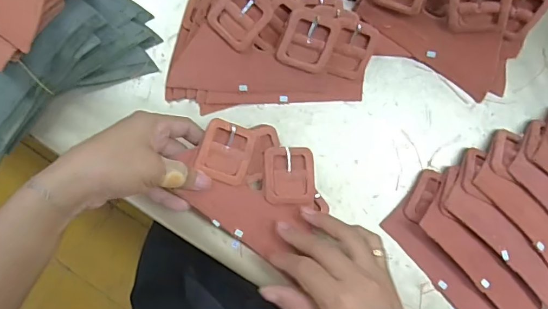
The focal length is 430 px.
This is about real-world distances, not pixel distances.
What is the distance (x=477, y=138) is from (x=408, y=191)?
0.282 ft

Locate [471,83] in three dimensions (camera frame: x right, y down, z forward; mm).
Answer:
(190, -69, 422)

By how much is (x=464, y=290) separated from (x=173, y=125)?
303mm

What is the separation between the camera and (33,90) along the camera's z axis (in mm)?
382

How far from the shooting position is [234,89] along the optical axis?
41.5 cm

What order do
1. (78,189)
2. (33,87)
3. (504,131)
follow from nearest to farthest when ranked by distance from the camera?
(78,189)
(33,87)
(504,131)

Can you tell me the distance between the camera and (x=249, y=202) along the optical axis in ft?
1.30

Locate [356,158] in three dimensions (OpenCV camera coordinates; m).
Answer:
(0.080, 0.004, 0.424)

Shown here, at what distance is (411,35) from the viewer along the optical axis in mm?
416

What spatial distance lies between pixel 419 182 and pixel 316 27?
0.17 metres

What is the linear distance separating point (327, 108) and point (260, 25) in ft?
0.35

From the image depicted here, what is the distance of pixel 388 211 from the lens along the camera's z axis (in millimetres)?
421

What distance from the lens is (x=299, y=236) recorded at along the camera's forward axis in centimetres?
37.0

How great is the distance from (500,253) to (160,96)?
0.34 meters

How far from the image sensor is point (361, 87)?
0.42 meters

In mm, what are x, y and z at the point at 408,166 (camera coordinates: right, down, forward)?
(129, 11, 425)

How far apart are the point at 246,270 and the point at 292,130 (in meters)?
0.14

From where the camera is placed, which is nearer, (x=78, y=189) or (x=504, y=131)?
(x=78, y=189)

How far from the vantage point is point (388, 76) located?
0.43m

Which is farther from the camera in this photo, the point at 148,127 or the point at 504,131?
the point at 504,131

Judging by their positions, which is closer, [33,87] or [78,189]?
[78,189]

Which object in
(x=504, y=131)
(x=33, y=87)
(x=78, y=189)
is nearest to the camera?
(x=78, y=189)

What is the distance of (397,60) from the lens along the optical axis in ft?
1.41
